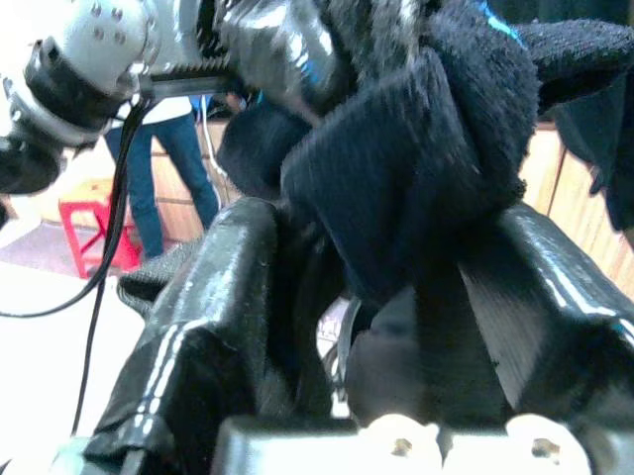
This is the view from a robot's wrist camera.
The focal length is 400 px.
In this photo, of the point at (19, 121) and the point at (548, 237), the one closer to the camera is the point at (548, 237).
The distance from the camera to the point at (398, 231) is 7.8 cm.
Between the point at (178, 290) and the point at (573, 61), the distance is 8.2 cm.
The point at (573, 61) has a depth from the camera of 7.5 cm.
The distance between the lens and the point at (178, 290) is 6.0 cm.
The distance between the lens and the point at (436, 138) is 6.4 cm.
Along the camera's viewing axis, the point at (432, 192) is 6.9 cm out.
